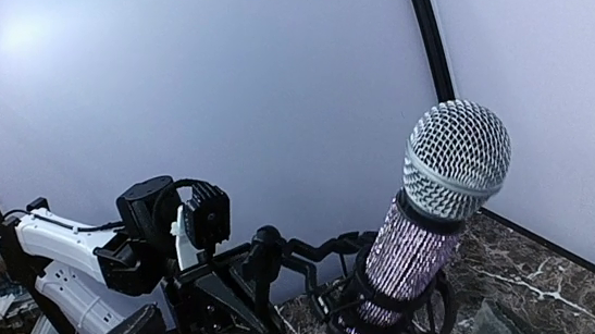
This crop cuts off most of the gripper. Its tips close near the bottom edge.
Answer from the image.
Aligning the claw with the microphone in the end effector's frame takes 2.3 in to the right and 0.7 in up.
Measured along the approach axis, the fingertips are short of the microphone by 3.1 in.
